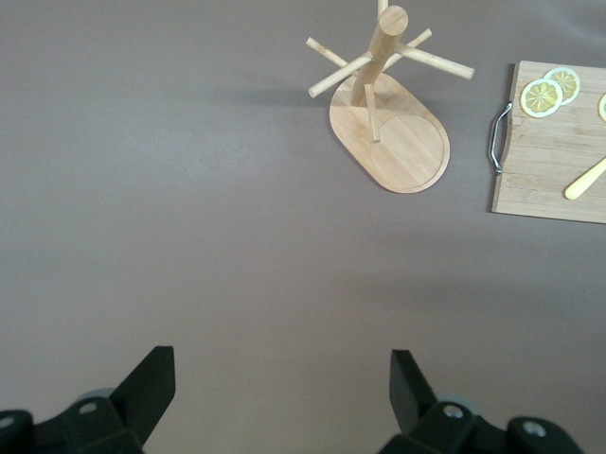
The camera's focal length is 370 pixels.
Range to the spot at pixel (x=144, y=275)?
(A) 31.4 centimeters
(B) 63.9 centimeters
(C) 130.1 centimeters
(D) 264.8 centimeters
B
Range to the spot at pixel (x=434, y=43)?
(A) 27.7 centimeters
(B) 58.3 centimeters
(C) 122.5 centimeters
B
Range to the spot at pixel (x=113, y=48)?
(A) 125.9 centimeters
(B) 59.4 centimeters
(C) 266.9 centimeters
B
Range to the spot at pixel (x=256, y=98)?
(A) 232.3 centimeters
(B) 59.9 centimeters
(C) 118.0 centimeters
B
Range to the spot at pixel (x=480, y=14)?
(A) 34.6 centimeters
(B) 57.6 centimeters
B
